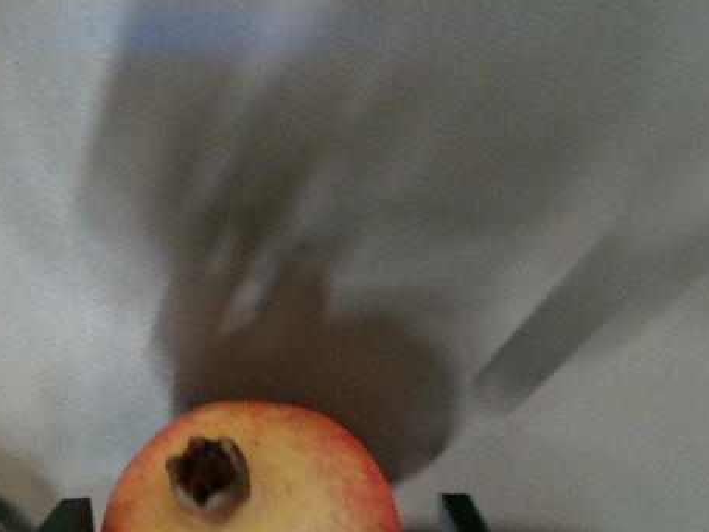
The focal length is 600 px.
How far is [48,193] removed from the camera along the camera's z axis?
13.1 centimetres

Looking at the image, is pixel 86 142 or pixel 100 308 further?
pixel 100 308

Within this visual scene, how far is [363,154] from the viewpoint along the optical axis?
124 millimetres

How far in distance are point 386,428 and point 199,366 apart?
5.6cm

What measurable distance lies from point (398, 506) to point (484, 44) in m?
0.143

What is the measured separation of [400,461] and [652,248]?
0.300 ft

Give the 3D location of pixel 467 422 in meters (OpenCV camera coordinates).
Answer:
(0.031, 0.044, 0.169)

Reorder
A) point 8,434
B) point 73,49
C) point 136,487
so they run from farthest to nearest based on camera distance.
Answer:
point 8,434 → point 136,487 → point 73,49

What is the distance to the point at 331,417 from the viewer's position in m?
0.170

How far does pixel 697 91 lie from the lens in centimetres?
11.6

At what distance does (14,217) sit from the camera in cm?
13.5

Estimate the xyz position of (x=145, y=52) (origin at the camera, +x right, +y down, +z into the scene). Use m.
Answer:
(-0.040, -0.041, 0.113)

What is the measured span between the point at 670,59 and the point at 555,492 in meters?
0.128

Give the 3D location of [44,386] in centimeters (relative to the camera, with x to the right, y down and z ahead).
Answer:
(-9.0, 3.5, 16.6)

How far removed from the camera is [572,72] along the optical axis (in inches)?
4.52

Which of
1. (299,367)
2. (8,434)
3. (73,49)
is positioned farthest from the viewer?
(8,434)

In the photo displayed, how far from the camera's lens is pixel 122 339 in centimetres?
15.5

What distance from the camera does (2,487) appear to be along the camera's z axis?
196 mm

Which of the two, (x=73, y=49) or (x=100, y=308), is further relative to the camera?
(x=100, y=308)

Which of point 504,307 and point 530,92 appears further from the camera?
point 504,307

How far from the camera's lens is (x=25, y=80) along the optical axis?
0.116 meters

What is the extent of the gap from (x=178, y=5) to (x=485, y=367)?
11.0cm
